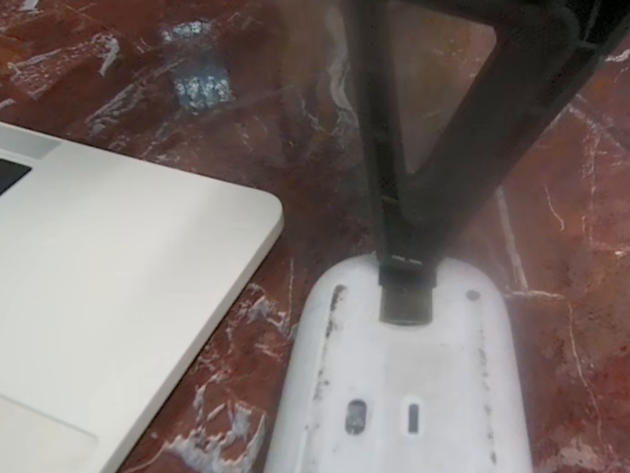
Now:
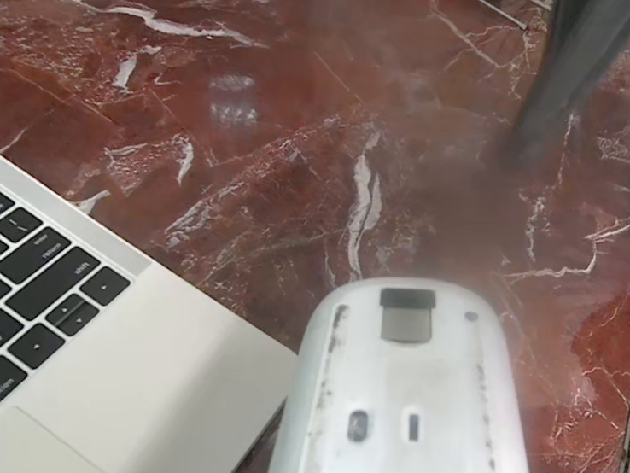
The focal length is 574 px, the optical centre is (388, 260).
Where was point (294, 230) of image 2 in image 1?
[255, 87]
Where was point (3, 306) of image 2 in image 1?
out of view
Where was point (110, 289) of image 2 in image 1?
[4, 179]
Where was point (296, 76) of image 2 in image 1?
out of view
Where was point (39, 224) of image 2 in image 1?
out of view
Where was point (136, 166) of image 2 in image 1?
[47, 71]
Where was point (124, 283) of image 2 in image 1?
[22, 171]
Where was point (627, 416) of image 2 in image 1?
out of view
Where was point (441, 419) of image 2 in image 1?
moved
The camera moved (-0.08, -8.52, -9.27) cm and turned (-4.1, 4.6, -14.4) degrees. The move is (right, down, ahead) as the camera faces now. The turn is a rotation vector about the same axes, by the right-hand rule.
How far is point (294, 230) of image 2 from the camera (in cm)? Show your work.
Match in image 1: (255, 87)
Lens distortion: small, but non-square pixels can throw off triangulation
Estimated depth ≈ 32.9 cm
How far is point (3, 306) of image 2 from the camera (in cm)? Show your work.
Match in image 1: out of view, so can't triangulate
Estimated depth ≈ 25.7 cm
